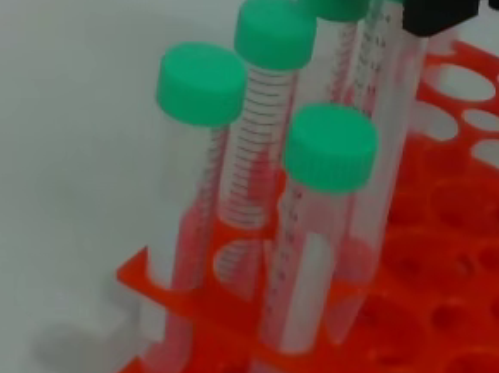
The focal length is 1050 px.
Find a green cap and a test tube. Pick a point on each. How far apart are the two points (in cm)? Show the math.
Green cap: at (200, 85), depth ~ 23.7 cm
Test tube: at (331, 143), depth ~ 23.1 cm
Offset in the image plane ~ 3.2 cm
Depth offset = 23.7 - 23.1 = 0.6 cm
Total distance = sqrt(offset in the image plane**2 + depth offset**2) = sqrt(3.2**2 + 0.6**2) = 3.3 cm
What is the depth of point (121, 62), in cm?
46.1
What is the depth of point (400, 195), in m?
0.341
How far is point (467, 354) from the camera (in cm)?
28.8
